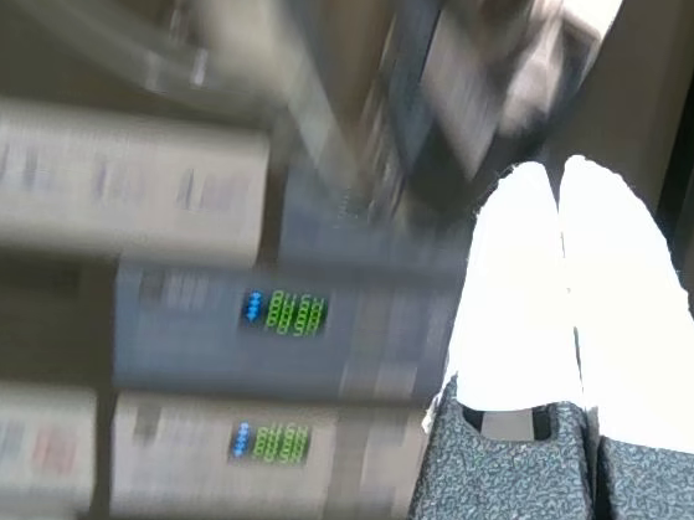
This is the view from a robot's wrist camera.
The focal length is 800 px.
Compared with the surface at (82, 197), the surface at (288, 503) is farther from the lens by 128 mm.
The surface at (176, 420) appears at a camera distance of 735 mm.
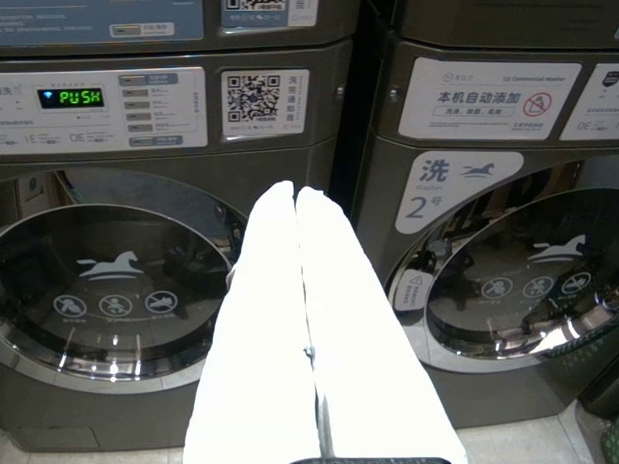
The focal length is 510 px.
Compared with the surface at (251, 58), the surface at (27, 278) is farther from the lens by 197 mm.
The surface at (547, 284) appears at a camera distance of 959 mm.
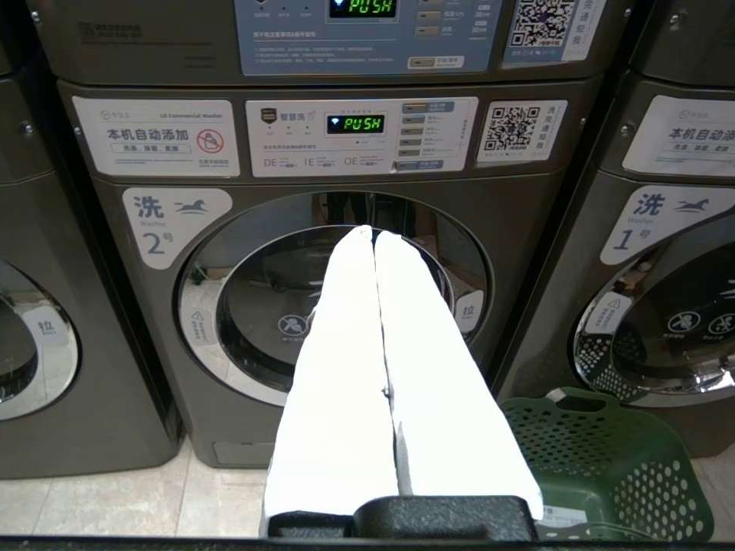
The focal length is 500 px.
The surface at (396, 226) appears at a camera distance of 745 mm.
